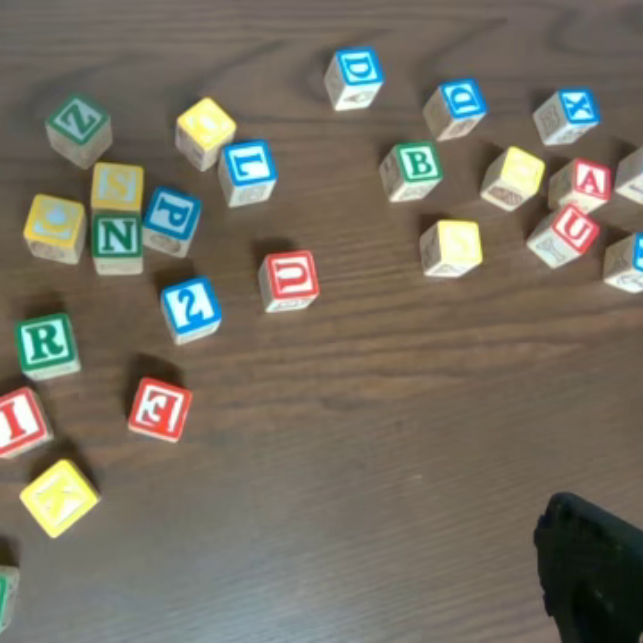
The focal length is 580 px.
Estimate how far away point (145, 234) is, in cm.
36.8
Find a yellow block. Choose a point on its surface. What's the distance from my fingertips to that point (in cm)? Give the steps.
Where the fingertips would meet: pixel (248, 527), depth ≈ 9.5 cm
Yellow block: pixel (58, 499), depth ≈ 31.1 cm
Ahead = object depth - fingertip depth = 31.1 - 9.5 = 21.6 cm
Right of the fingertips ≈ -10.4 cm
Down from the fingertips ≈ 6.2 cm
Distance = sqrt(ahead^2 + right^2 + down^2) = sqrt(21.6^2 + (-10.4)^2 + 6.2^2) = 24.8 cm
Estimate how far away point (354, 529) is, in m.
0.36
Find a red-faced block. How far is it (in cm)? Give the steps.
Pixel: (161, 408)
Edges: (152, 437), (167, 385)
Apparent span = sqrt((167 - 152)^2 + (437 - 385)^2) = 54 px
Actual span ≈ 3.0 cm
Distance from the camera = focal length * actual span / apparent span = 580 * 3.0 / 54 = 32.2 cm
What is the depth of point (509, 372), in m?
0.41
